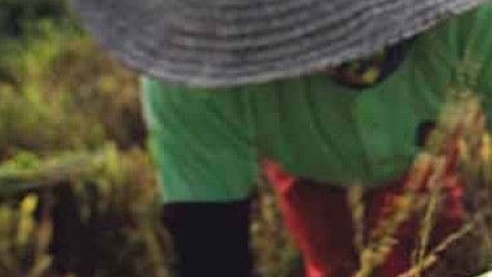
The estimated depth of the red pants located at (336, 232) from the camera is 198 cm.
